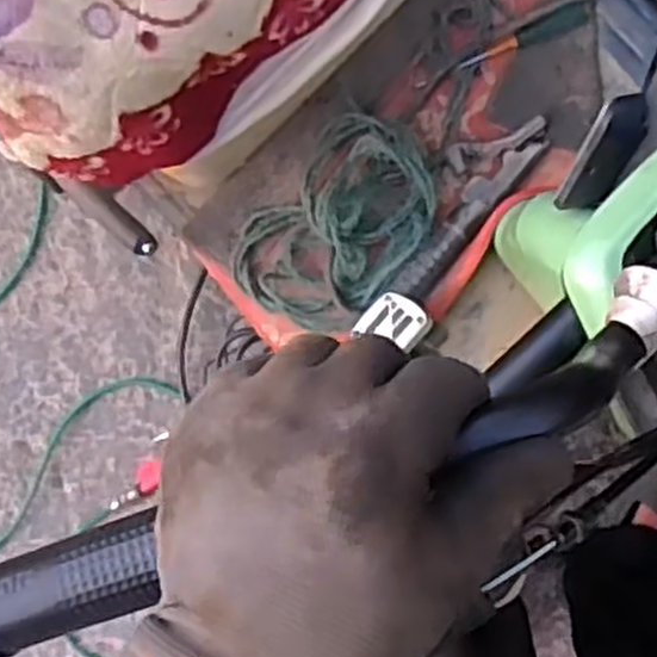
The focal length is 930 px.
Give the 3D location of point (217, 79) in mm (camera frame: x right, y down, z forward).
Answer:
(-91, -207, 786)

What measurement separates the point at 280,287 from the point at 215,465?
0.80 m

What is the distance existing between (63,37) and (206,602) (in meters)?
0.54

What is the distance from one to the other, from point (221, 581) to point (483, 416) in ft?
0.36

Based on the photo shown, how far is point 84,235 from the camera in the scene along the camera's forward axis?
57.09 inches

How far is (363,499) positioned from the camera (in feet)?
0.85

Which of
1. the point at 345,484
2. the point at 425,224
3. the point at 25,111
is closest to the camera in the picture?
the point at 345,484

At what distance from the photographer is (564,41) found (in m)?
1.04

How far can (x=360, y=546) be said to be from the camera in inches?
10.21

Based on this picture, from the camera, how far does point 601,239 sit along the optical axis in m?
0.52

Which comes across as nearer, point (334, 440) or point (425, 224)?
point (334, 440)

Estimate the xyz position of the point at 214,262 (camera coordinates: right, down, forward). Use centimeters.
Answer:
(-13.5, -7.8, 113.0)

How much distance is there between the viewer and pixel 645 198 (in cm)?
50.6

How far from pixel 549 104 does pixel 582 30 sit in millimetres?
98

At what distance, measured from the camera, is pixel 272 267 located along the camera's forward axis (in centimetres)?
108.5

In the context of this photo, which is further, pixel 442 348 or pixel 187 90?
pixel 442 348

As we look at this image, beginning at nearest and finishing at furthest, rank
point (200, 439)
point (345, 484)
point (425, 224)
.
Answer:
point (345, 484) < point (200, 439) < point (425, 224)

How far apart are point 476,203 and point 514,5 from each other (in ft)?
0.78

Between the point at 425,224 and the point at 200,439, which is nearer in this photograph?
the point at 200,439

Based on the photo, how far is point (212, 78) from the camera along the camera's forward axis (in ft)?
2.55

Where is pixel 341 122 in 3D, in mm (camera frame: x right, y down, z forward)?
(16, -234, 1061)

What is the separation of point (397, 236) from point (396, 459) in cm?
80.2

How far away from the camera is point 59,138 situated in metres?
0.76
